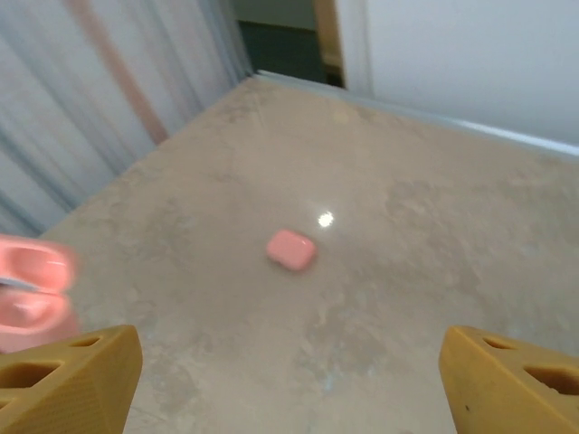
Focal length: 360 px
Which of these two is closer to the gripper's fingertips: the bright glare or the lid?
=> The lid.
In this image, would the pink charging case @ (37, 316) be right or left of the bright glare?
=> Left.
On screen, must the pink charging case @ (37, 316) move down or up to reach the bright glare?
=> Up.
Would you say the bright glare is farther from the viewer than the pink charging case @ (37, 316), or closer to the viewer?
=> Farther.
